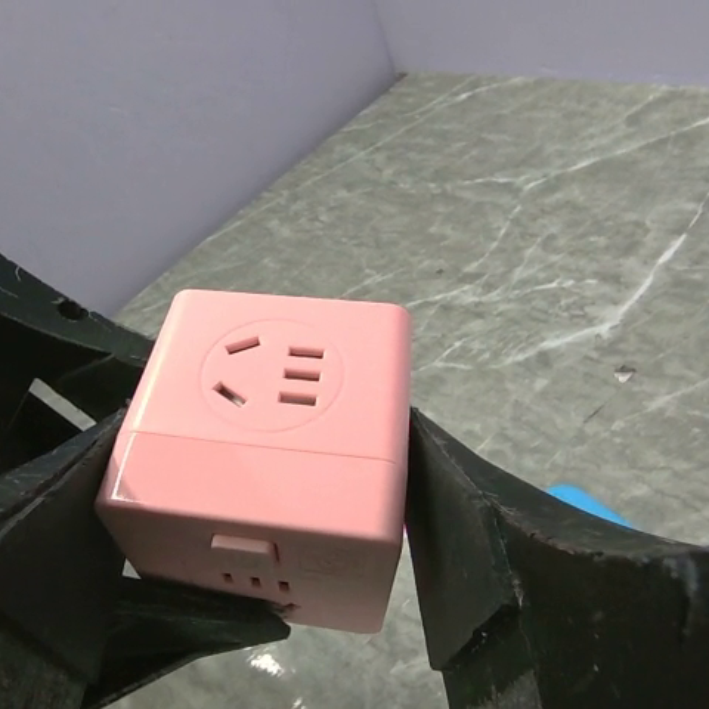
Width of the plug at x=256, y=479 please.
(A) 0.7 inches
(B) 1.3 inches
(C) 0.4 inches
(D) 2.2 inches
D
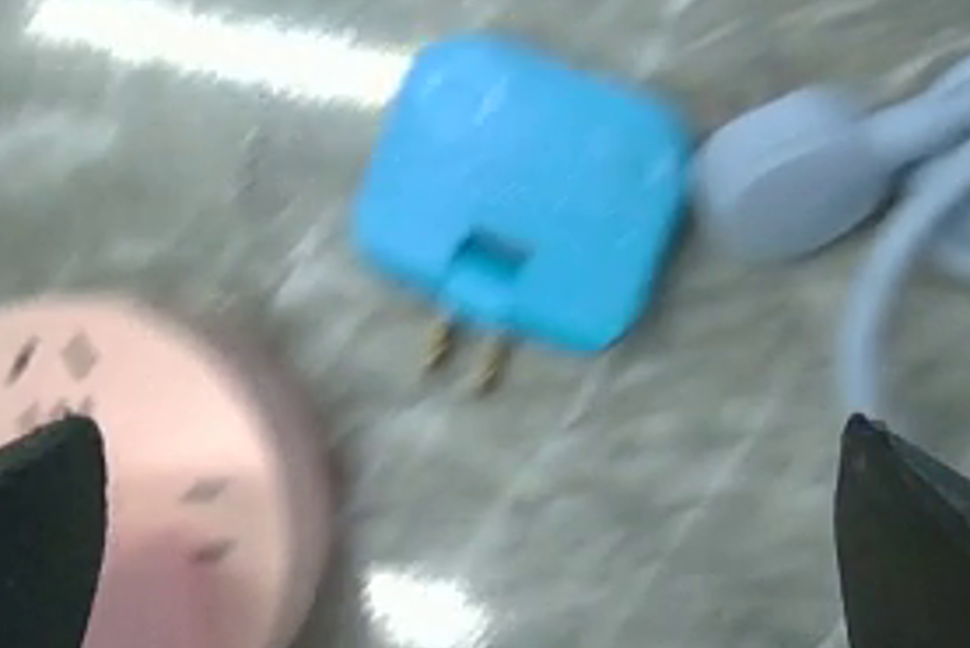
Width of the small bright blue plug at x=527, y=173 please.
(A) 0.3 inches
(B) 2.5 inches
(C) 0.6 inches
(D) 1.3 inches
B
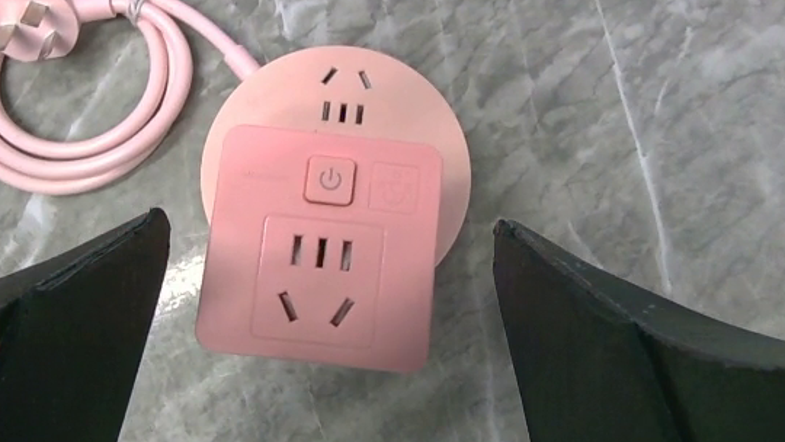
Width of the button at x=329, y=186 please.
0.5 inches
